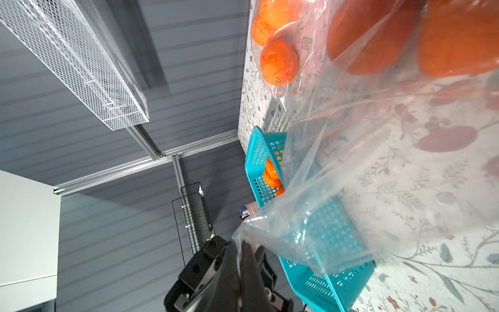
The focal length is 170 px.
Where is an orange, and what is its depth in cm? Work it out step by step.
Position in the image: (279, 64)
Opposite edges: (261, 67), (297, 58)
Size in the image = sqrt((297 - 261)**2 + (67 - 58)**2) = 37 px
True size ~ 7.0 cm
Distance from the camera = focal length * true size / size in the image = 170 * 7.0 / 37 = 32.2 cm
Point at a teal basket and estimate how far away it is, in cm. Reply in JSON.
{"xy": [314, 290], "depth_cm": 39.4}
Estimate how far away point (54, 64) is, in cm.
32.6
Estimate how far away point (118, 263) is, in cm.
74.2
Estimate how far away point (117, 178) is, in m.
0.883
